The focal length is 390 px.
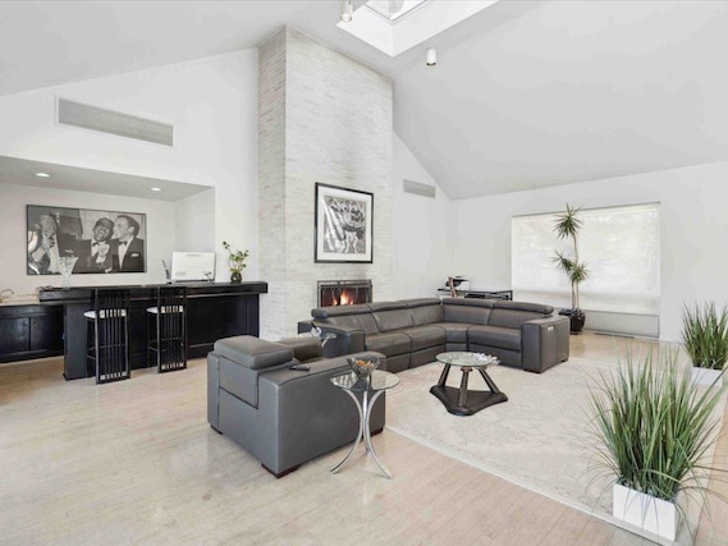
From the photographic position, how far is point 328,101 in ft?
20.0

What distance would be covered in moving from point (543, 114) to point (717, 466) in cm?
547

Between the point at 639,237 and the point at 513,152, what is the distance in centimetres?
266

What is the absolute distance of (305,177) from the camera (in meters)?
5.80

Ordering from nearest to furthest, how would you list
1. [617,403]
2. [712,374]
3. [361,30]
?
[617,403]
[712,374]
[361,30]

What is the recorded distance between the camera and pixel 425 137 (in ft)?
26.5

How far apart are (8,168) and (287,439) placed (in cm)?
475

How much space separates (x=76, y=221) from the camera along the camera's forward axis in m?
5.81

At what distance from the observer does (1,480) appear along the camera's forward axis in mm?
2392

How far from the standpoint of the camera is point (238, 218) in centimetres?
598

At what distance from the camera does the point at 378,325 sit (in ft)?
16.6

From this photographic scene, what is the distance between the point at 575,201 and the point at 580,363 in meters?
3.73

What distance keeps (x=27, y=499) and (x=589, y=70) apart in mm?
7202

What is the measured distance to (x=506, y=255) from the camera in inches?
338

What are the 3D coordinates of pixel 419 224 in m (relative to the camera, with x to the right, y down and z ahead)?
(1.25, -1.10, 8.81)

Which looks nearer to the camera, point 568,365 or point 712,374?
point 712,374

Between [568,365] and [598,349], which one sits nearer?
[568,365]

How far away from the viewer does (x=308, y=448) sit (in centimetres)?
249

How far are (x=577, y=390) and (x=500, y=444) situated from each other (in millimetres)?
1701

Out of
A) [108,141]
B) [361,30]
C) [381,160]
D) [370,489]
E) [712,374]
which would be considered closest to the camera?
[370,489]

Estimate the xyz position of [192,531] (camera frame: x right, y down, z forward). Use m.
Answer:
(-0.84, 1.27, 1.92)

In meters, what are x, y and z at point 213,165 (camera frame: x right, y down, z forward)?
(-2.18, -1.55, 5.68)

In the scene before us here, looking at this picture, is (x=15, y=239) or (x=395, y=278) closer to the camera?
(x=15, y=239)
